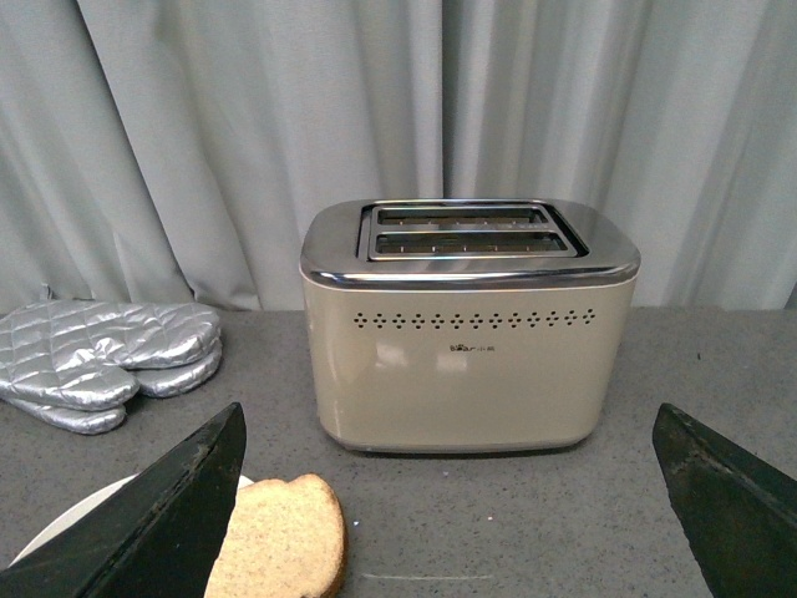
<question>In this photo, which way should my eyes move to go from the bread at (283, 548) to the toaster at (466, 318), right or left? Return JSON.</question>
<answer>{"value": "right"}</answer>
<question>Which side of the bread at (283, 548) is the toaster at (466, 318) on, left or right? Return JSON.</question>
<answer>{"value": "right"}</answer>
